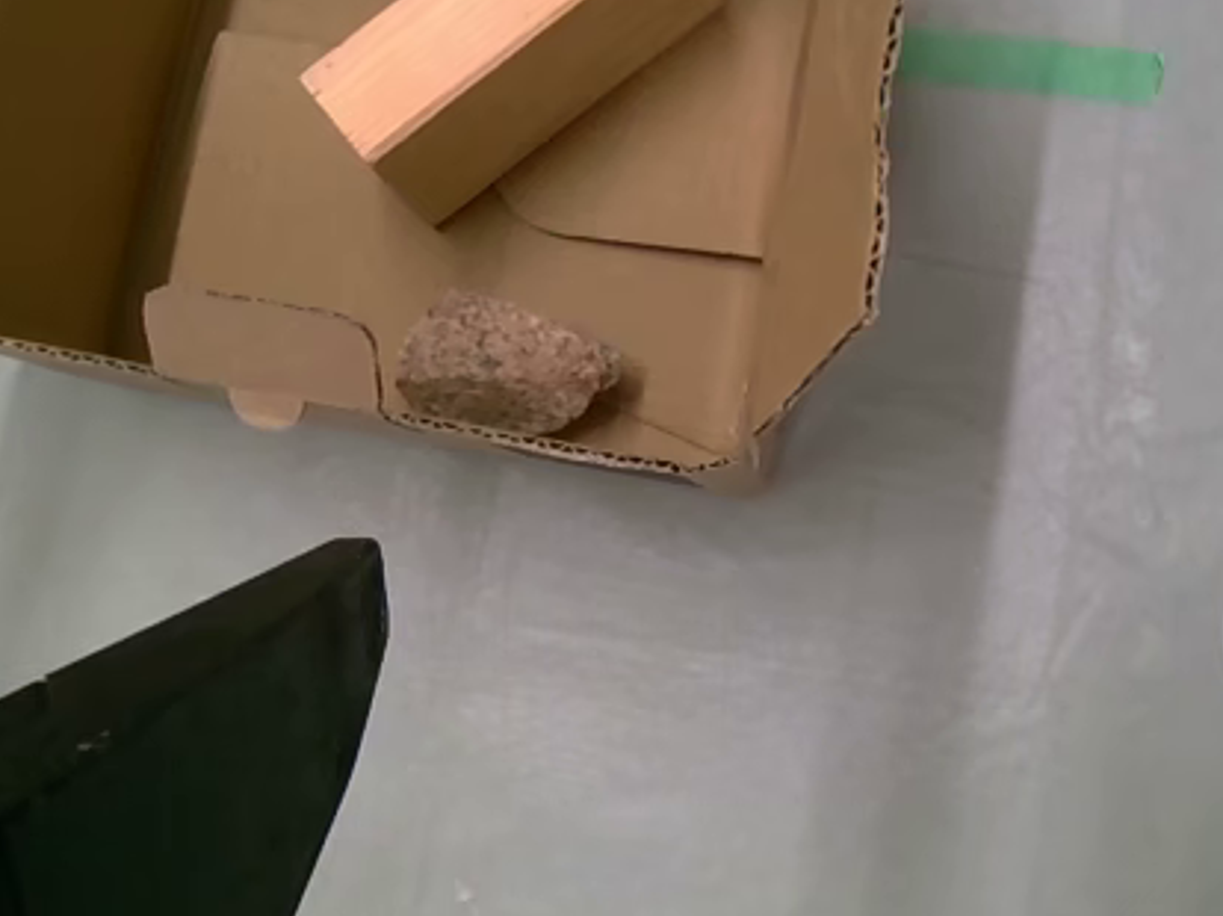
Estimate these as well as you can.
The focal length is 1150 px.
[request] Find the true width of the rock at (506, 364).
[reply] It's about 4.0 centimeters across.
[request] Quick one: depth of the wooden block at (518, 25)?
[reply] Estimated at 33.1 centimeters.
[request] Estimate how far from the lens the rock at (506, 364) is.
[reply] Approximately 35.2 centimeters.
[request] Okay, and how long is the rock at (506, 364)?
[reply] It comes to about 7.0 centimeters.
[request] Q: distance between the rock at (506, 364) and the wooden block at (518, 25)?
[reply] Around 10.0 centimeters, point to point.
